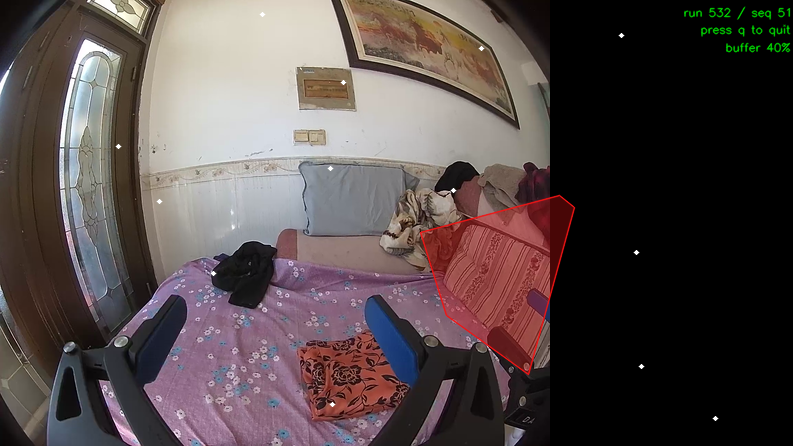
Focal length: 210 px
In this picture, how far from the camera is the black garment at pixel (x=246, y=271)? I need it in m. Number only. 0.948
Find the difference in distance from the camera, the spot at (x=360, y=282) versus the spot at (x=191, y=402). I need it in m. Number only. 0.514
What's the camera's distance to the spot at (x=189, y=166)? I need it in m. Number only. 1.171
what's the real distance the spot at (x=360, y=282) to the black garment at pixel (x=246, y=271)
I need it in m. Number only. 0.517
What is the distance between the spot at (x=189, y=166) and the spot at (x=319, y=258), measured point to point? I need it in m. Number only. 0.926
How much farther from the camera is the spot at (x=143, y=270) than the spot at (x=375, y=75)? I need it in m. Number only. 0.284
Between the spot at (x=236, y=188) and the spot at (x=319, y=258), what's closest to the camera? spot at (x=319, y=258)
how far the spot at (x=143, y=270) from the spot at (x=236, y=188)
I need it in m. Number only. 0.818
